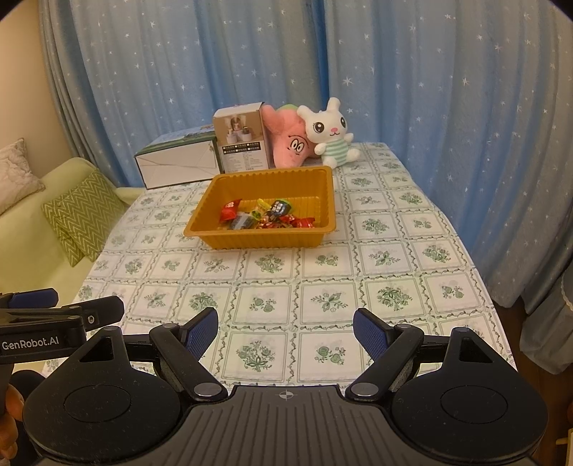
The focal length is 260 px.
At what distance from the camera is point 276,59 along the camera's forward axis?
738 millimetres

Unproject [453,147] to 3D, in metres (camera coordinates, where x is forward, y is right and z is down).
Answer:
(0.757, 0.585, -0.351)

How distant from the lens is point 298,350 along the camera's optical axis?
33.3cm

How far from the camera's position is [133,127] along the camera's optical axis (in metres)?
1.099

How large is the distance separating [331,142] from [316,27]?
397 mm

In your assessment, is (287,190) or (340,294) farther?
(287,190)

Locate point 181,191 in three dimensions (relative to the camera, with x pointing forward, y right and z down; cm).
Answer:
(71.1, -29.7, -16.1)

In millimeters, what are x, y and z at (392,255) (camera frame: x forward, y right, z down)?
(436, 183, 12)

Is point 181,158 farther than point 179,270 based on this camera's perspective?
Yes

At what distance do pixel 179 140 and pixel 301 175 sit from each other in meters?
0.409

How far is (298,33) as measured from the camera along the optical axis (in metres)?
0.610

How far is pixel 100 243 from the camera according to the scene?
3.617ft

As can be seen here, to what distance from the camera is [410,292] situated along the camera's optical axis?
0.373m

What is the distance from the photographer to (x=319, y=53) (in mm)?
665

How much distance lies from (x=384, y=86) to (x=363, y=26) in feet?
0.714

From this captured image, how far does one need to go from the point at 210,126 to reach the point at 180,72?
13.70 inches

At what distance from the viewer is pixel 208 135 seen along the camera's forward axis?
684mm

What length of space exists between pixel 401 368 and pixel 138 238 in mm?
639

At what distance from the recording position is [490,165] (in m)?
0.744

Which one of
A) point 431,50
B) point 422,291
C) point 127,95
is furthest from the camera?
point 127,95

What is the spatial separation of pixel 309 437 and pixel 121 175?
168.8cm

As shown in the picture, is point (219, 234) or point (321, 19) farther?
point (321, 19)

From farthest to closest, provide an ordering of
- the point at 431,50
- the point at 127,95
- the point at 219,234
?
1. the point at 127,95
2. the point at 431,50
3. the point at 219,234
